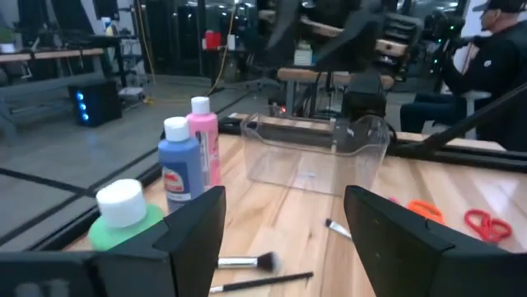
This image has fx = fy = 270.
which is farther from the gripper fingertips, the blue bottle near [179, 157] or the pink bottle near [202, 119]?
Answer:
The pink bottle
are the fingers sitting to the left of the green bottle near [128, 215]? Write 1 for yes and 0 for no.
Answer:
0
To get to the pink bottle near [202, 119], does the green bottle near [128, 215] need to travel up or down in the frame?
Answer:
Up
The green bottle near [128, 215] is fixed. To meet it, should the pink bottle near [202, 119] go farther from the camera or closer to the camera? Reply with one of those two words.
Answer:
Closer
